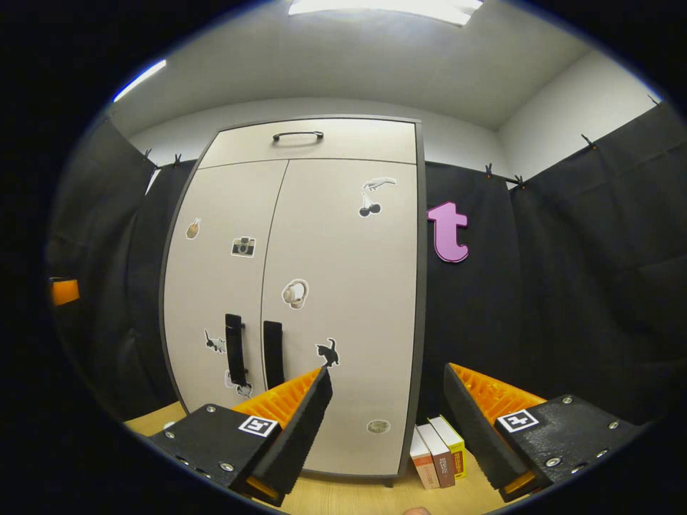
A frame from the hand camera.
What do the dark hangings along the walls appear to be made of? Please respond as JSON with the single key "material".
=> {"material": "fabric"}
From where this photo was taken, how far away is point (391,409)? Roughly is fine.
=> 12 inches.
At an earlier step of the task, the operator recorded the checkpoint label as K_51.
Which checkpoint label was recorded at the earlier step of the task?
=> K_51
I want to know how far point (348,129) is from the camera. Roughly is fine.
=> 18 inches.
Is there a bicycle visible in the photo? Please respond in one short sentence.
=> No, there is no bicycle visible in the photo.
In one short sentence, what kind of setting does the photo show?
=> The photo shows an indoor area enclosed by dark curtains beneath a pale ceiling.
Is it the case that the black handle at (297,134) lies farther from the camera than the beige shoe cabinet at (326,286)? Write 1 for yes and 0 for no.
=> 1
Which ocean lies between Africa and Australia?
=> The Indian Ocean
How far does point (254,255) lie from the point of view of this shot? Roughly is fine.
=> 15 inches.
